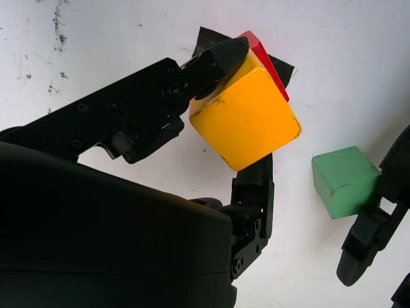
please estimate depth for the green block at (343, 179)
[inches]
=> Approximately 9.2 in.
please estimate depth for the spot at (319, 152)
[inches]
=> Approximately 10.5 in.
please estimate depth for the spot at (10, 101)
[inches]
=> Approximately 9.1 in.
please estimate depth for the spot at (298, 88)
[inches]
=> Approximately 8.9 in.
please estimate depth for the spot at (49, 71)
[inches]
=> Approximately 8.5 in.
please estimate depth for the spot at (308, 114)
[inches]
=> Approximately 9.5 in.
